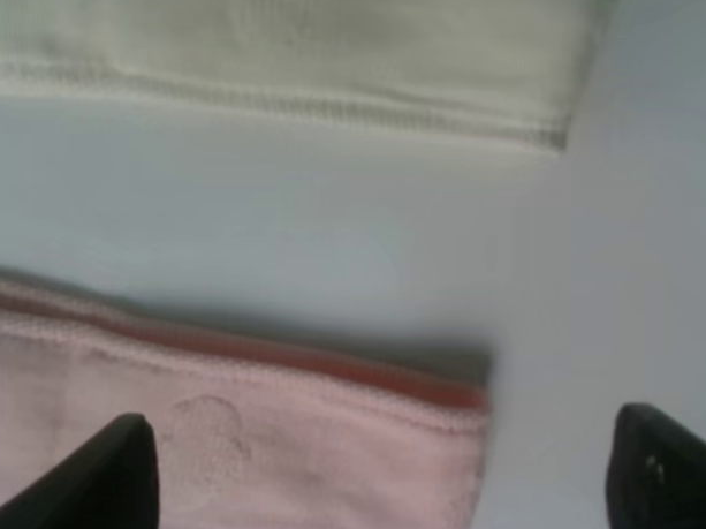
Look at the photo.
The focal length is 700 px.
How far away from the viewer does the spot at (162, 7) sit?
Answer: 6.7 inches
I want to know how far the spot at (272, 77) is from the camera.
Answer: 6.9 inches
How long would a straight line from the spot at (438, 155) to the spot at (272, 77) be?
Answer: 1.8 inches
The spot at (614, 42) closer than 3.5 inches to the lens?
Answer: no
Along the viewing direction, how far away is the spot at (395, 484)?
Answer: 8.4 inches
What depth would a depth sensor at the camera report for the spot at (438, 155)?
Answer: 7.2 inches
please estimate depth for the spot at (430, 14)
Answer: 6.7 inches
